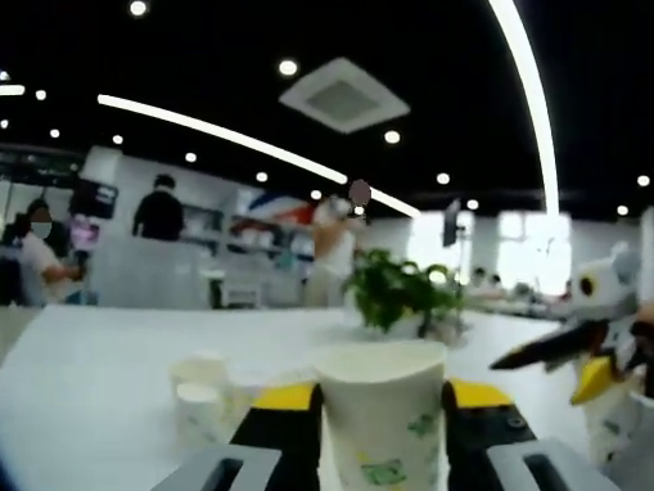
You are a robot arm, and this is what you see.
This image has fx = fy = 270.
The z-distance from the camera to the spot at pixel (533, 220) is 4.3 meters.
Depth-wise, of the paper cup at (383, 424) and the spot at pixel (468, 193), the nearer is the paper cup at (383, 424).
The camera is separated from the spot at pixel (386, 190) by 5.9 meters.
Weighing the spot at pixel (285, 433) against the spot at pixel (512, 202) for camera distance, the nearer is the spot at pixel (285, 433).
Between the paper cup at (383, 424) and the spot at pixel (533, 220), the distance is 5.9 meters.
